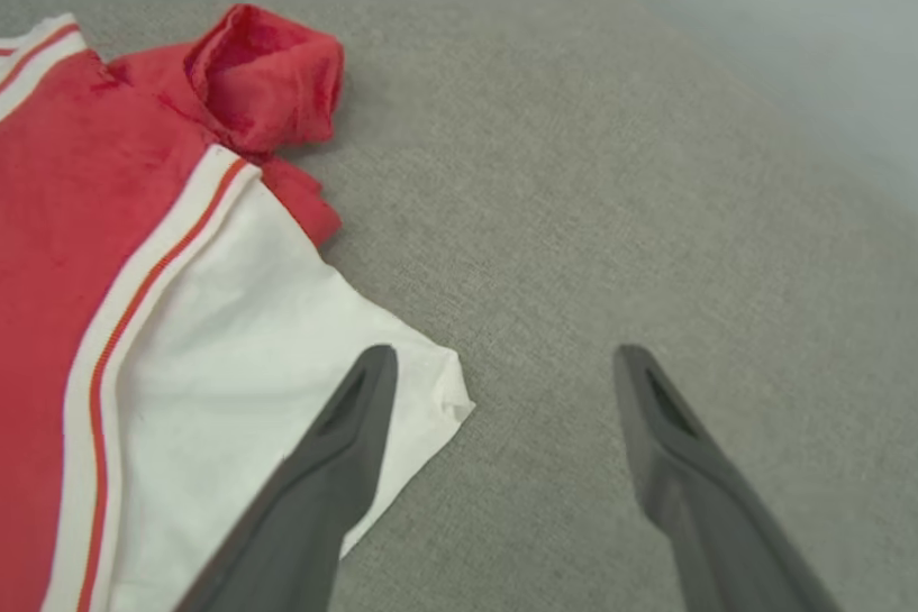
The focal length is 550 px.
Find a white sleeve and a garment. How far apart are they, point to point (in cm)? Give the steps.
White sleeve: at (262, 326), depth ≈ 19.0 cm
Garment: at (78, 331), depth ≈ 17.1 cm
Gap across the image ≈ 5.2 cm
Depth gap = 19.0 - 17.1 = 1.9 cm
Straight-line distance = √(gap across the image² + depth gap²) = √(5.2² + 1.9²) = 5.5 cm
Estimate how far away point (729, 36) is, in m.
0.456
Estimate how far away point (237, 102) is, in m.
0.200
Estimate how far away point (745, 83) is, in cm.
31.2
